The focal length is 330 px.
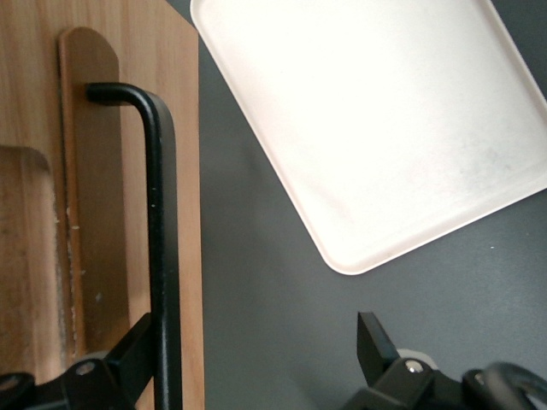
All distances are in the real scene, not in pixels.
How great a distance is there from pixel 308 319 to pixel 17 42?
0.381m

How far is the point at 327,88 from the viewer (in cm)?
37.4

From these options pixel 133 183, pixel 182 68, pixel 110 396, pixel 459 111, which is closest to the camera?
pixel 110 396

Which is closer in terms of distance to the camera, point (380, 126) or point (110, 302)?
point (110, 302)

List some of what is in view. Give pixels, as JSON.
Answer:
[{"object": "long black wire handle", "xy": [163, 248]}]

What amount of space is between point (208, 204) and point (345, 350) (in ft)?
0.820

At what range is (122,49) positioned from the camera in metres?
0.161

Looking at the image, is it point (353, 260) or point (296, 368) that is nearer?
point (353, 260)

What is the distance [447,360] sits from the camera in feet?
1.250

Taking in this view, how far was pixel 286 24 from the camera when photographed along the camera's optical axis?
0.374 meters

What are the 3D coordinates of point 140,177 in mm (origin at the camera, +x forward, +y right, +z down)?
(169, -70, -15)

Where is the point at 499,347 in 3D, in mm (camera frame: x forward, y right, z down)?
(368, 251, 160)

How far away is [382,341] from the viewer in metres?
0.112

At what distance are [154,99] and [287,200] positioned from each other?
0.277 m

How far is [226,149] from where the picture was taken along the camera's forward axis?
406 millimetres

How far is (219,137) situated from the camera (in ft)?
1.332

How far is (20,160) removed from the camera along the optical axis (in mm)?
117

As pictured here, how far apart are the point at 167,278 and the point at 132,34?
130 mm
